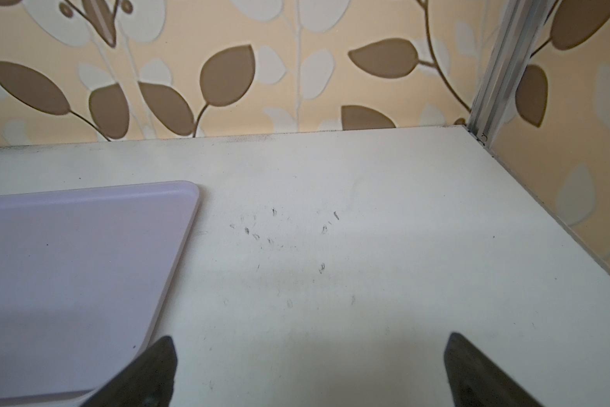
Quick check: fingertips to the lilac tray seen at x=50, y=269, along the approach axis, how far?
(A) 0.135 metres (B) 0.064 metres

(A)

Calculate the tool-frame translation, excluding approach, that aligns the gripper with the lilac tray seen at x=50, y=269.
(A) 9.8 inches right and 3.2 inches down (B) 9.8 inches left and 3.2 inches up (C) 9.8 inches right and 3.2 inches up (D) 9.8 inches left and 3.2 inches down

(D)

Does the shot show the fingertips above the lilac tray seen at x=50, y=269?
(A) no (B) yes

(A)

